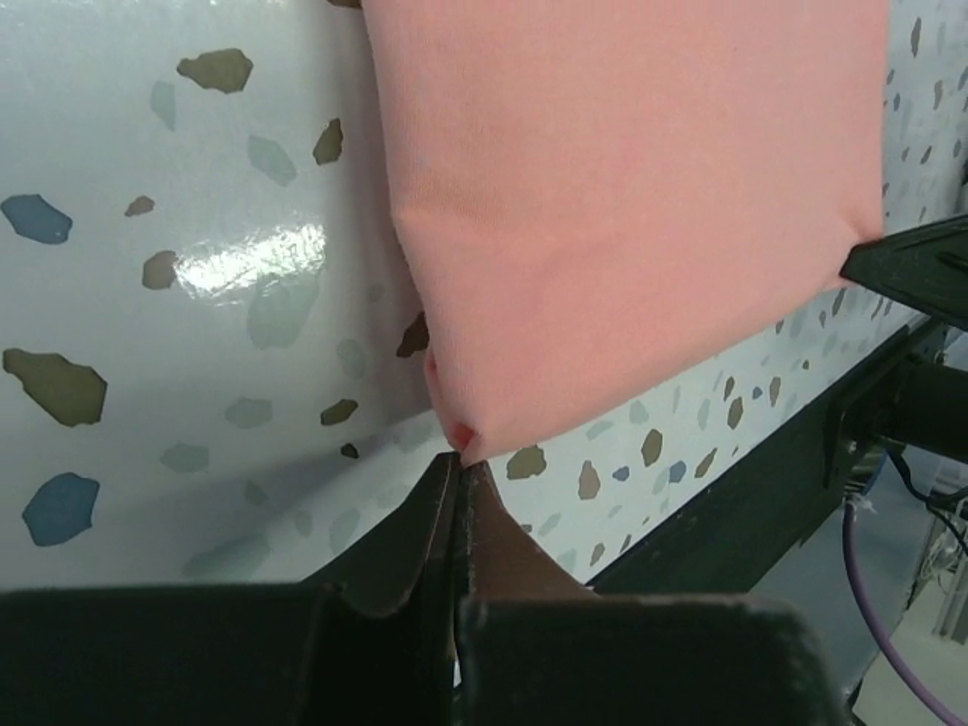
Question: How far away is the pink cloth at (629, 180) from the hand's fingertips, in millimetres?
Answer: About 91 millimetres straight-line.

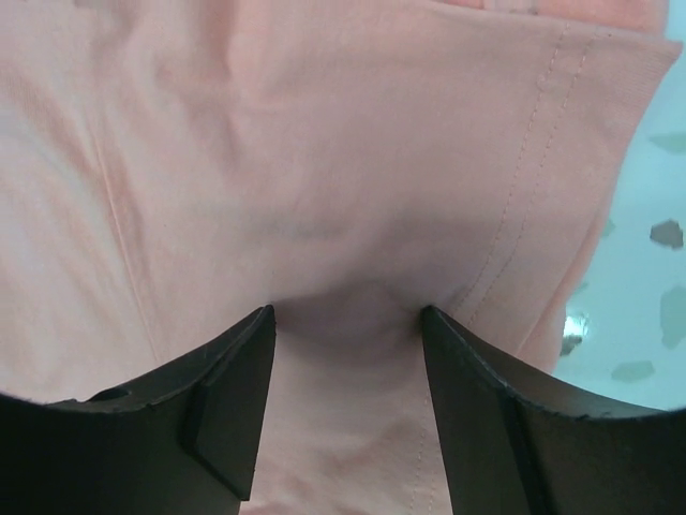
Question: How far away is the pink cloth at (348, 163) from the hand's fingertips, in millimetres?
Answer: About 52 millimetres straight-line.

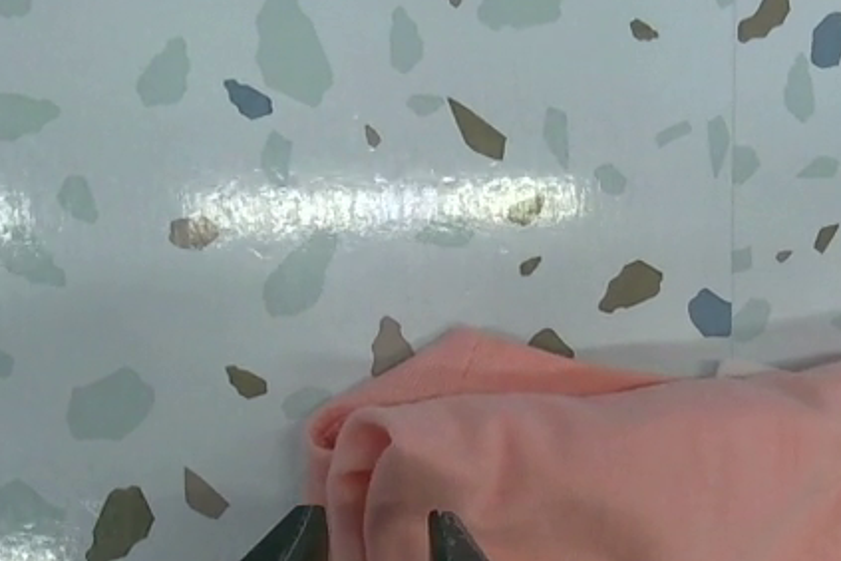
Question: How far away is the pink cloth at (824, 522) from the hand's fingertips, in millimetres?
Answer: About 112 millimetres straight-line.

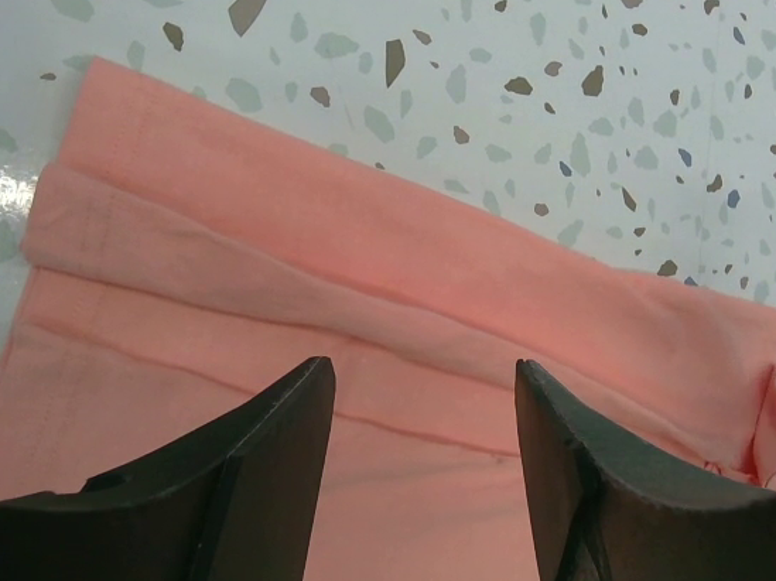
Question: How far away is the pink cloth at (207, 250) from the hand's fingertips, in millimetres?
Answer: About 139 millimetres straight-line.

